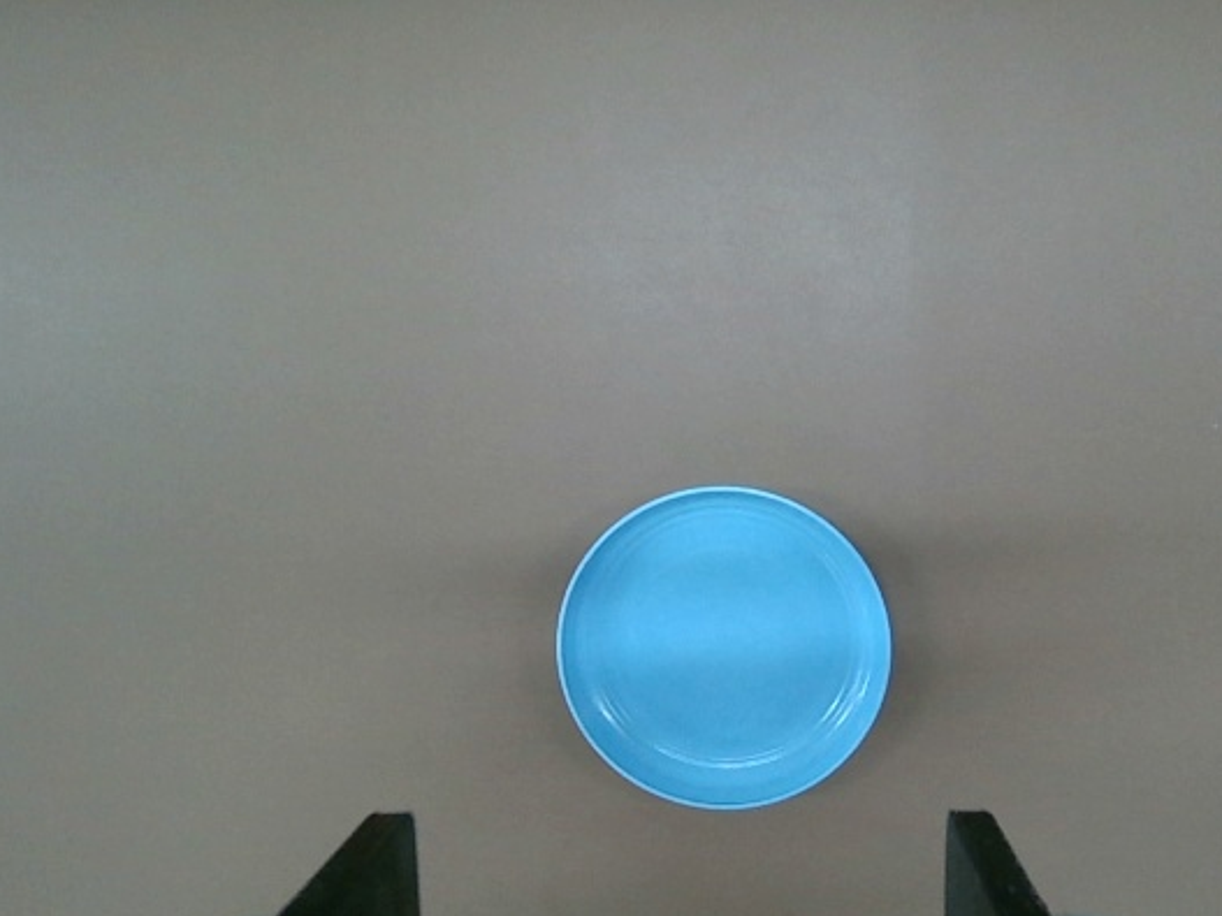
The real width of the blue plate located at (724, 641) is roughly 20 cm.
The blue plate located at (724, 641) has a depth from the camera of 55 cm.
